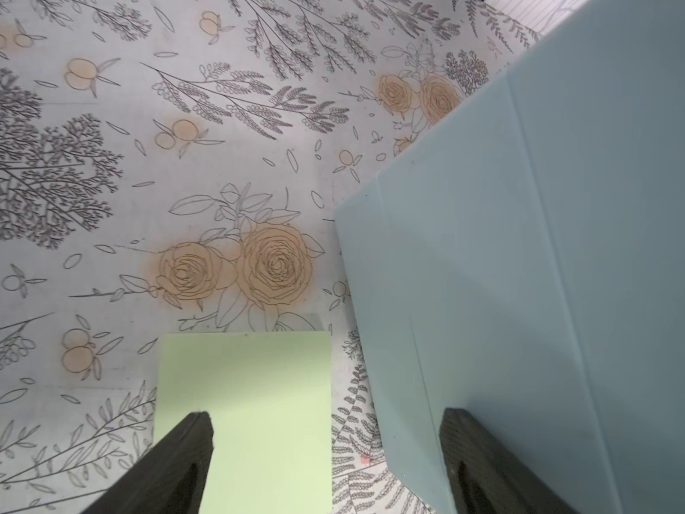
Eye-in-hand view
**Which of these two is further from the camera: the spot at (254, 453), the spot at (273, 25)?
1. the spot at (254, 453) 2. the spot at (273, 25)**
2. the spot at (273, 25)

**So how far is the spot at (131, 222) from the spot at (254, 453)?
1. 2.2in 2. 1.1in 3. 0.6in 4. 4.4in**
4. 4.4in

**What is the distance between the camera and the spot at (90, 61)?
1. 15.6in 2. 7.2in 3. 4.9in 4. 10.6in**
3. 4.9in

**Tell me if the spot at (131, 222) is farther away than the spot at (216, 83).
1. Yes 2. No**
2. No

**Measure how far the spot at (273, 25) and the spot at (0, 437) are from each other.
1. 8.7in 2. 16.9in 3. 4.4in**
1. 8.7in

